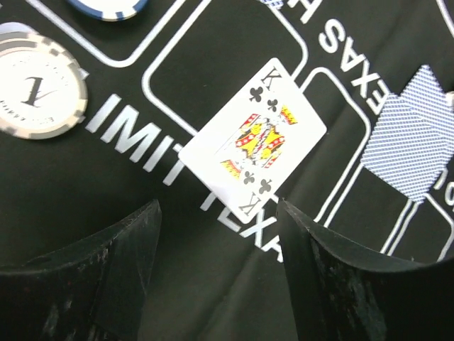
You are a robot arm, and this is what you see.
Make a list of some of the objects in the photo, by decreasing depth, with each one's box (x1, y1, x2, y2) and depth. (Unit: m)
face-down playing card: [400, 65, 454, 164]; 0.231 m
face-down playing card: [361, 94, 447, 203]; 0.229 m
face-down playing card: [179, 58, 326, 223]; 0.172 m
white poker chip: [0, 32, 87, 139]; 0.116 m

